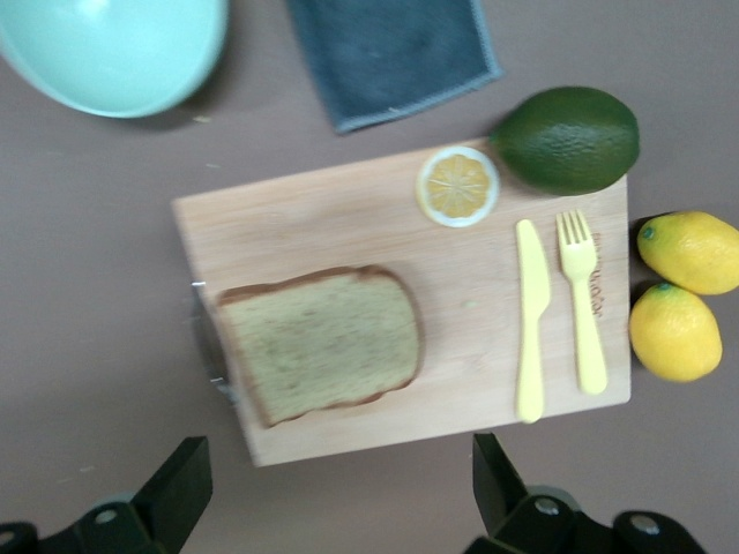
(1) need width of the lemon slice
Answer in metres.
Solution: about 0.06 m
